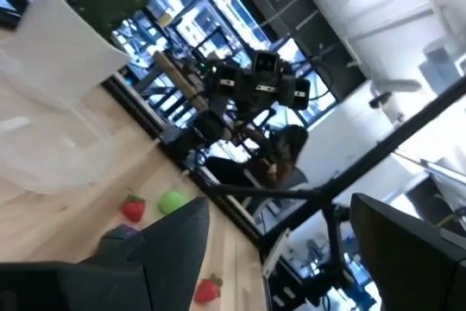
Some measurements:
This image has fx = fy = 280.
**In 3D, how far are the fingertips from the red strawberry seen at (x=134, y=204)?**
0.364 m in a straight line.

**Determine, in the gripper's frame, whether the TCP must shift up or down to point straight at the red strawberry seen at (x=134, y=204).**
Shift down.

